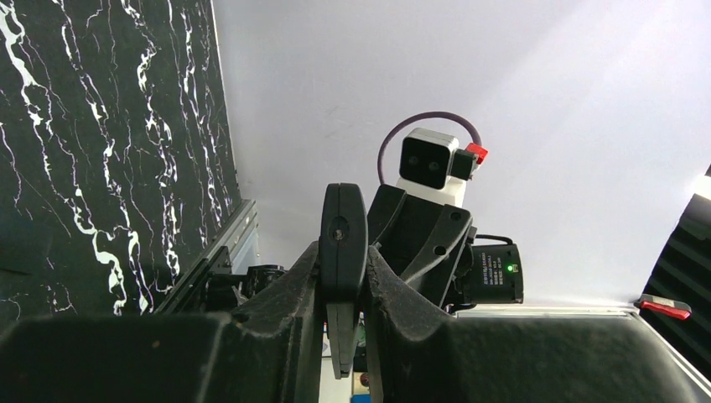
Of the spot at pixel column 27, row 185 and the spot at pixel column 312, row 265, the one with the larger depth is the spot at pixel column 27, row 185.
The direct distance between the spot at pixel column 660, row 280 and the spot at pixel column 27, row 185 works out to 284.3 cm.
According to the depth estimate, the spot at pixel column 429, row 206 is 28.8 cm from the camera.
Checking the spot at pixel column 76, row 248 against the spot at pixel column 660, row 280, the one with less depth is the spot at pixel column 76, row 248.
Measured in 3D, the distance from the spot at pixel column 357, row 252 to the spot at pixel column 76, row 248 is 32.3 cm.
